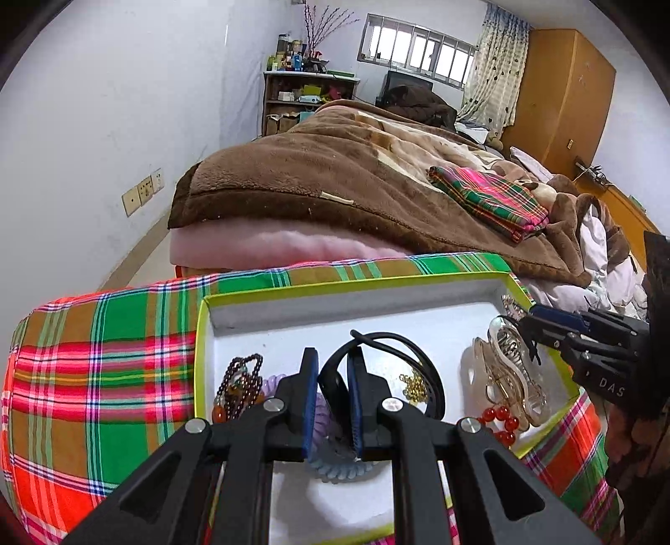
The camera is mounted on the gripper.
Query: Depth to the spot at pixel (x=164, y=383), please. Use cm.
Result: 13.7 cm.
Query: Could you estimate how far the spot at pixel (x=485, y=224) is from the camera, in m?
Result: 0.479 m.
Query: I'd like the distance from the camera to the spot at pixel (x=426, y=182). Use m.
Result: 0.537 m.
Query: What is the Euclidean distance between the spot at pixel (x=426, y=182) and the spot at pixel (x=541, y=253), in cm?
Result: 31.1 cm.
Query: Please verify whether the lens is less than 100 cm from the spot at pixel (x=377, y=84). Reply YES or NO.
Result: NO.
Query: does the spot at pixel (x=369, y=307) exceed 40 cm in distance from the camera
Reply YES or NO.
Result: NO.
